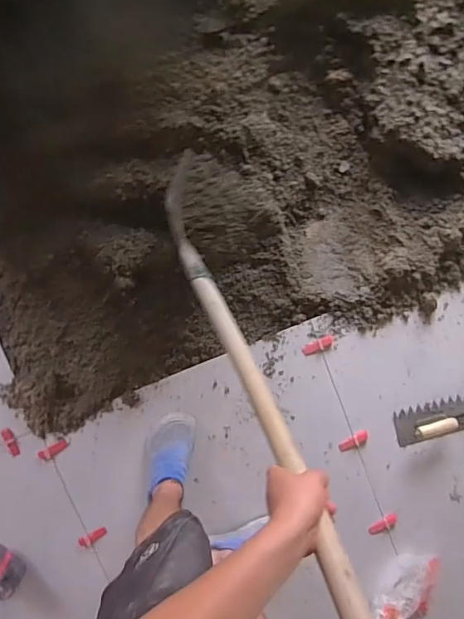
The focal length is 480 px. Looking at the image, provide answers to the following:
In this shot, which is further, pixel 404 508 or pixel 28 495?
pixel 404 508

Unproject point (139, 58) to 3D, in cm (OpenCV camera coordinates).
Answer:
(-23.9, -64.5, 127.4)

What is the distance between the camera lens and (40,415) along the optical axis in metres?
1.17

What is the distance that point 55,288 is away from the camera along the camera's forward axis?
116.8 centimetres

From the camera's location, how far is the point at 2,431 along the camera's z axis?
117.1cm

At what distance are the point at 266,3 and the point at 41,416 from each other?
3.795 feet

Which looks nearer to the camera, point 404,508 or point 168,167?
point 168,167

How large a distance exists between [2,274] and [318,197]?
2.727 ft

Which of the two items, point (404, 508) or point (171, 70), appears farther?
point (404, 508)

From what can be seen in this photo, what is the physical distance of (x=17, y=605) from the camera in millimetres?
1226

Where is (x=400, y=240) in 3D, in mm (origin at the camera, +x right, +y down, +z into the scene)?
(438, -179, 1247)

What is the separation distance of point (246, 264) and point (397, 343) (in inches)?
18.16

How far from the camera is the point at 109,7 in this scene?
1.22 meters

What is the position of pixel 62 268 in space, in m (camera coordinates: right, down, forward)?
(-0.408, -0.098, 1.166)

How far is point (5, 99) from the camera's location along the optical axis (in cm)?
111.3

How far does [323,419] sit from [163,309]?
52.1 cm

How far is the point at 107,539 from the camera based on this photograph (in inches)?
47.87

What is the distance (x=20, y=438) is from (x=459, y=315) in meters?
1.20

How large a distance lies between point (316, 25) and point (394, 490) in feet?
4.05

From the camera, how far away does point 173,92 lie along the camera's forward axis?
3.866 feet

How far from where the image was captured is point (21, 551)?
3.911 feet
